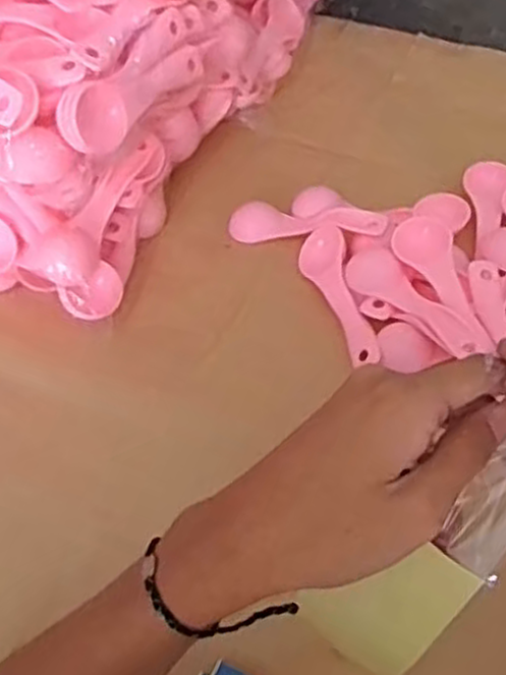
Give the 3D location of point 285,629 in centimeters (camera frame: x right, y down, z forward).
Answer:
(1.6, 14.2, 36.5)

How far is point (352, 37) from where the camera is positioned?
65.0 centimetres

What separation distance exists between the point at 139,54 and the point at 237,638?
1.076ft

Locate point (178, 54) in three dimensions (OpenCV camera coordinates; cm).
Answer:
(-4.3, -16.9, 48.3)

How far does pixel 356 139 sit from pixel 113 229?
0.197 metres

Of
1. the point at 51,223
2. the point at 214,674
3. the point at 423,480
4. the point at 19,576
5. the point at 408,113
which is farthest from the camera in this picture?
the point at 408,113

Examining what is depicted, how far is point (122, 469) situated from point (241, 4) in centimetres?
38.0

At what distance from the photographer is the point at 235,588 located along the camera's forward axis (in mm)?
283

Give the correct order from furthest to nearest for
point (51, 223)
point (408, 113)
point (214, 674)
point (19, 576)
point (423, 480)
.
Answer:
point (408, 113), point (51, 223), point (19, 576), point (214, 674), point (423, 480)

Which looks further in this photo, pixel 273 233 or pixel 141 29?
pixel 273 233

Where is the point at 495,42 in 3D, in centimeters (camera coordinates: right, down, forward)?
(19.9, -24.0, 63.0)

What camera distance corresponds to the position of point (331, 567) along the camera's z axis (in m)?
0.277

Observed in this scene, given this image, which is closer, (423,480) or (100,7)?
(423,480)

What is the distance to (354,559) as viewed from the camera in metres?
0.275

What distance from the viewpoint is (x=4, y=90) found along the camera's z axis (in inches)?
16.64

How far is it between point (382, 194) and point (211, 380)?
19.4cm

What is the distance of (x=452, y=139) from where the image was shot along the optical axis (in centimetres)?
57.8

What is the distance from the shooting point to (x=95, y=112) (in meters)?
0.431

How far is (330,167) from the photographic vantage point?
1.891 feet

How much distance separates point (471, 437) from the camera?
283 mm

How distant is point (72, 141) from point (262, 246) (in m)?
0.148

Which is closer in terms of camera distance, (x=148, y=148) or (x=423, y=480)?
(x=423, y=480)

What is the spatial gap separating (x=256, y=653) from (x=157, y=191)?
1.022 ft
